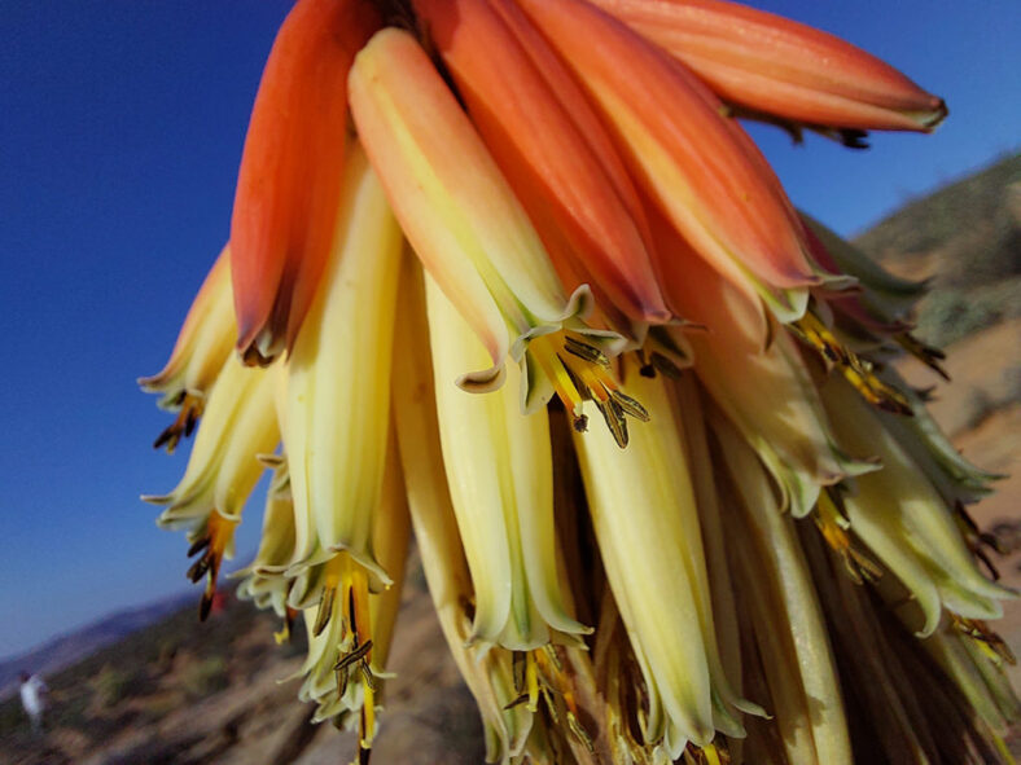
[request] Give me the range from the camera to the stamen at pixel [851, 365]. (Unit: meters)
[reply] 0.058 m
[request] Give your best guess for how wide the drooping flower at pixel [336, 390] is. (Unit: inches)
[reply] 0.3 in
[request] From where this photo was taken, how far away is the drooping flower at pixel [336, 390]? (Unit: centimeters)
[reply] 5.5 cm
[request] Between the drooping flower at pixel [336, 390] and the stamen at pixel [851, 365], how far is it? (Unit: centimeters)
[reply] 4.0 cm
